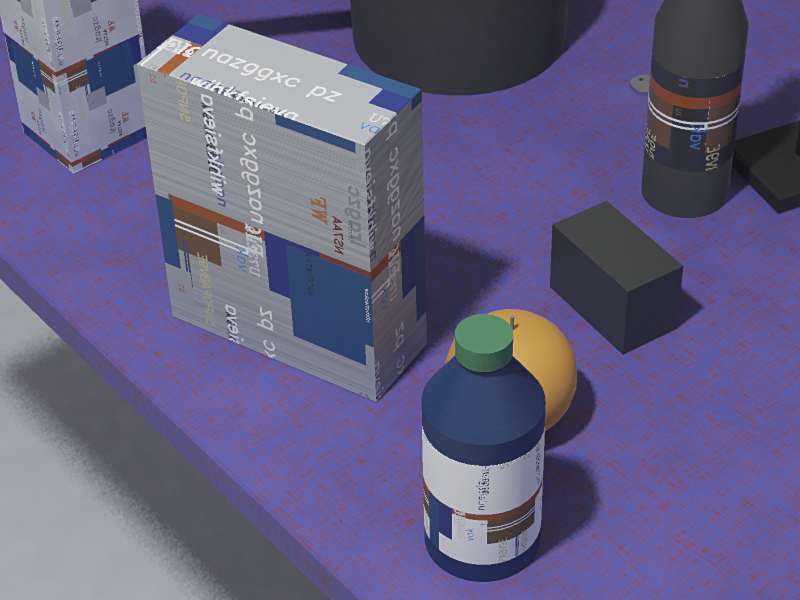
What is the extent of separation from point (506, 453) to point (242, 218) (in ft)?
0.785

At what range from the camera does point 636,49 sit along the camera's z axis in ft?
4.635

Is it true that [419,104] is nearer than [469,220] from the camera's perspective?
Yes

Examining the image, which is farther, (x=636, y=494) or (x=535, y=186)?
(x=535, y=186)

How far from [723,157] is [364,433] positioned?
318 millimetres

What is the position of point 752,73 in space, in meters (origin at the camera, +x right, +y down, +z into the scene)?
(0.264, -0.170, 1.385)

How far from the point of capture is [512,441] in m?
0.957

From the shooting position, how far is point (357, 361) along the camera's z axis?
1120 mm

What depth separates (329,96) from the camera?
1.037 metres

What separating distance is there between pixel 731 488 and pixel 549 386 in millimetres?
123

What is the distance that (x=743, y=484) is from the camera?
3.536 feet

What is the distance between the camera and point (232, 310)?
3.801ft

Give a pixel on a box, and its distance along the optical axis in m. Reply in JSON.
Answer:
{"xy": [289, 202], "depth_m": 1.066}

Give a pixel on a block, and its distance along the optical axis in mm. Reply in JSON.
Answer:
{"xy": [615, 276], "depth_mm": 1137}

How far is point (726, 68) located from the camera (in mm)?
1183

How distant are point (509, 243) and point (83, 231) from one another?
29.1cm

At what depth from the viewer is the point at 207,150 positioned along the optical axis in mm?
1078

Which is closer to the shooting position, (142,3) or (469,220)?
(469,220)

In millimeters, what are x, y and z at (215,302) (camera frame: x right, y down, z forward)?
(-116, 2, 1163)
